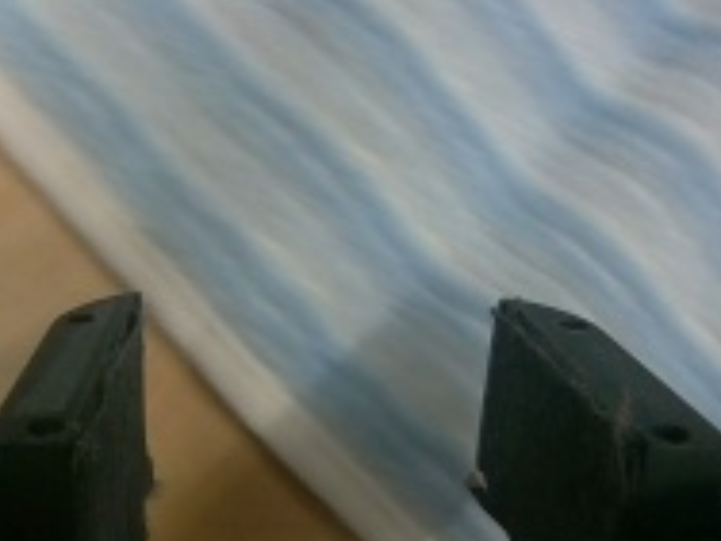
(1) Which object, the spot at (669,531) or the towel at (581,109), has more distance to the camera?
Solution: It would be the towel at (581,109).
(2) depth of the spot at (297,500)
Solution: Estimated at 5.2 inches.
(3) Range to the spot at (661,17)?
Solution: 6.3 inches.
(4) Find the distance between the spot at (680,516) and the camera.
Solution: I'd estimate 3.1 inches.
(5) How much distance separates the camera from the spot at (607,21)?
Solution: 6.2 inches from the camera.
